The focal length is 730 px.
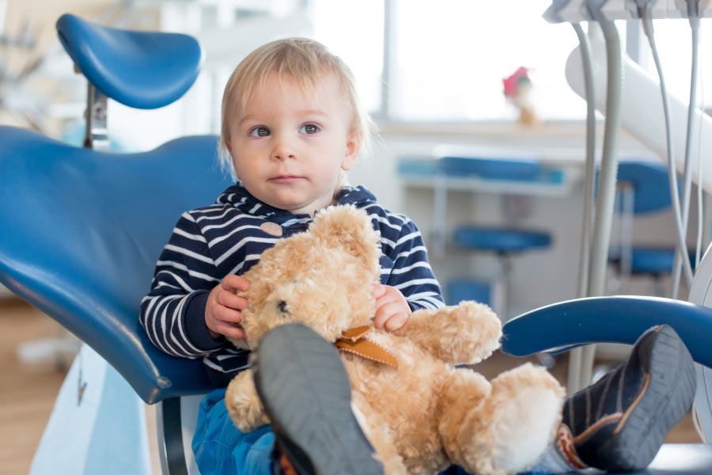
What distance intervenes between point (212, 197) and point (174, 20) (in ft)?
9.72

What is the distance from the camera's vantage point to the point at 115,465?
4.01 ft

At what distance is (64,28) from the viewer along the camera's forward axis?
115 centimetres

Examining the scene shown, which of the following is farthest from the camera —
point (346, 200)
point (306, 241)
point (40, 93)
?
point (40, 93)

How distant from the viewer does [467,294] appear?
3.54m

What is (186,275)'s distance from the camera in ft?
3.23

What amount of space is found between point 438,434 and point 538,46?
3349mm

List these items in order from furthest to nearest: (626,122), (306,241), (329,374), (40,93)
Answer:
(40,93)
(626,122)
(306,241)
(329,374)

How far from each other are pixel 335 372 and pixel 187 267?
0.45 m

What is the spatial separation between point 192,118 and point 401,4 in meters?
1.78

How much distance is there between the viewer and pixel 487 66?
3990mm

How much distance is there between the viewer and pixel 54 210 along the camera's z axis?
1.06m

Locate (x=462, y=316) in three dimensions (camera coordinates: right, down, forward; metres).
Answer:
(0.11, 0.08, 0.73)

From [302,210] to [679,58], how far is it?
2.63 meters

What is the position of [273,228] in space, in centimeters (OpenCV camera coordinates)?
(-11, -1, 96)

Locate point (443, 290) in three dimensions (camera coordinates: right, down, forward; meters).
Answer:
(0.45, 0.28, 3.76)

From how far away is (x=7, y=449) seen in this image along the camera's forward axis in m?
2.01

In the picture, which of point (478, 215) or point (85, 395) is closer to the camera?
point (85, 395)

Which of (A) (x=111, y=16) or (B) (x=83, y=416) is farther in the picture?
(A) (x=111, y=16)

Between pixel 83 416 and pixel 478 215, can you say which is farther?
pixel 478 215

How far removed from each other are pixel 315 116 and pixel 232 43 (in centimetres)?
186

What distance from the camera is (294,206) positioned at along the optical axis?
100 centimetres

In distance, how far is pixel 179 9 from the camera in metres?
3.87
